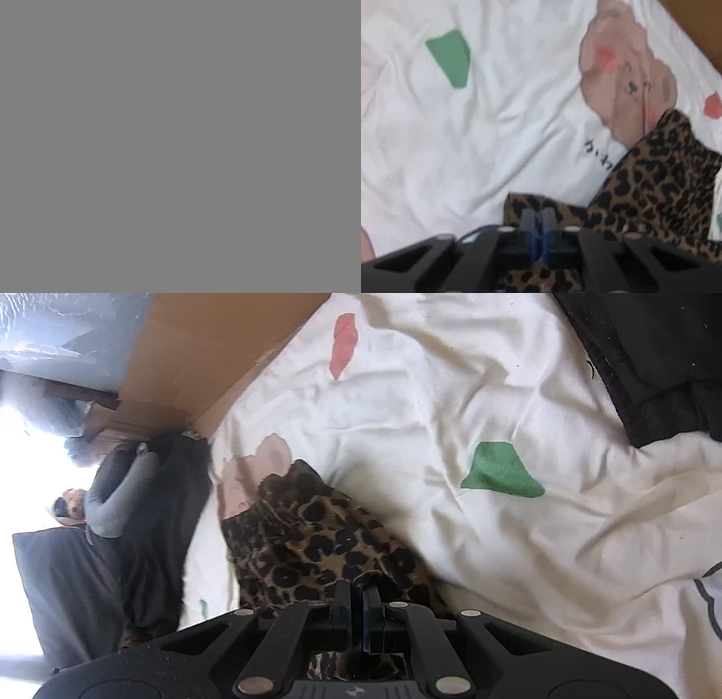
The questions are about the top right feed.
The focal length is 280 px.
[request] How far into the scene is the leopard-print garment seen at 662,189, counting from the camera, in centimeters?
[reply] 29.9
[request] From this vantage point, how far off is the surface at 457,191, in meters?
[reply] 0.220
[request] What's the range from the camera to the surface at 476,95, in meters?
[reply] 0.236
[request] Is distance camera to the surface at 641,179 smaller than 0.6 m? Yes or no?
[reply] yes
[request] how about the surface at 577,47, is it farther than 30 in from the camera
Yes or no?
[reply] no
